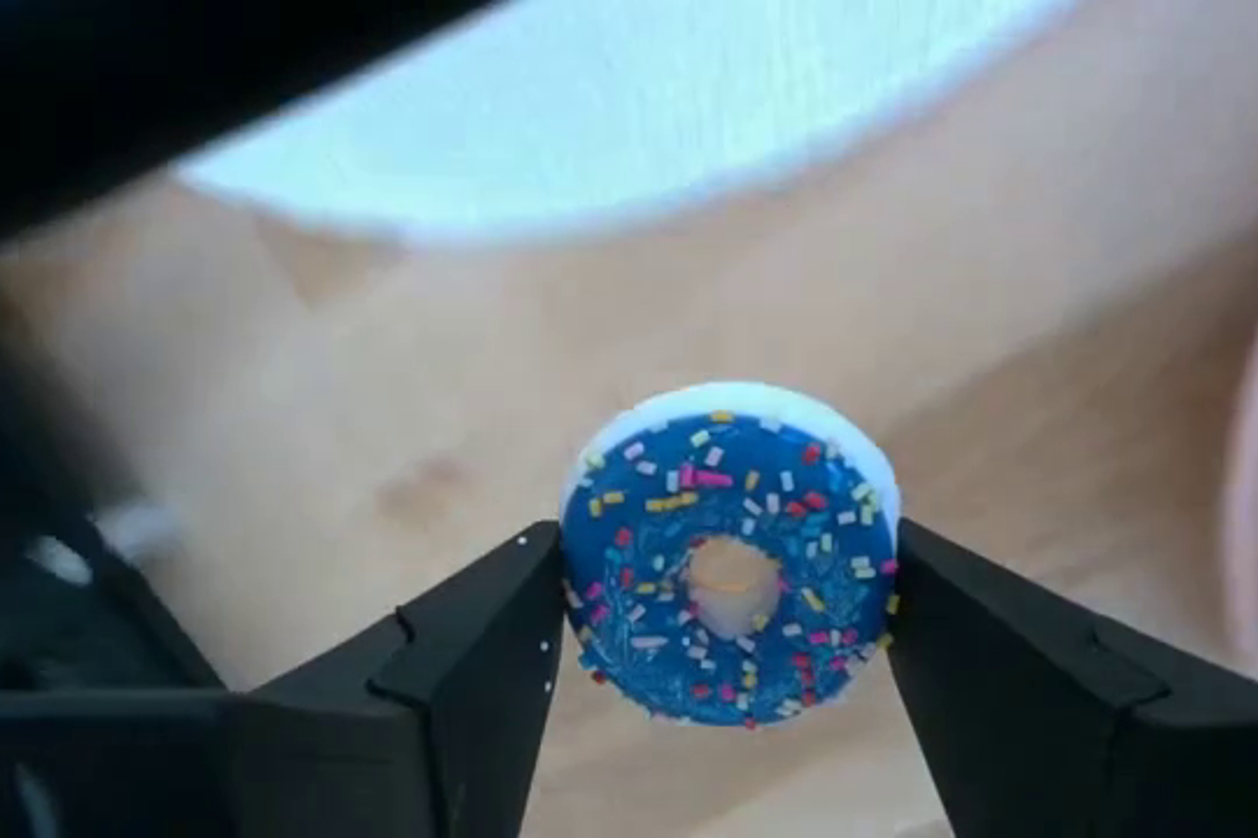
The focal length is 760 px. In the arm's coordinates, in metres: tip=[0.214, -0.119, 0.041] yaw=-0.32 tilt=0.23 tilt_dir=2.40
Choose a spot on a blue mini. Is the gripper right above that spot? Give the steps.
Blue mini: pixel (728, 587)
Spot straight below the gripper: (727, 559)
Error right in the image ≈ 0.001 m
Error up in the image ≈ 0.003 m
Image right, in the arm's axes = (cos(yaw), sin(yaw)) = (cos(-0.32), sin(-0.32)) = (0.949, -0.315)
Image up, in the arm's axes = (-sin(yaw), cos(yaw)) = (0.315, 0.949)
Move = error right × image right + error up × image up = 0.001 × (0.949, -0.315) + 0.003 × (0.315, 0.949) = (0.002, 0.003) m
Target = tip + move = (0.214, -0.119) + (0.002, 0.003) = (0.216, -0.116) m
Distance to move = √(0.002² + 0.003²) = 0.004 m
Lined up (within 0.02 m)? 0.004 < 0.02, so yes
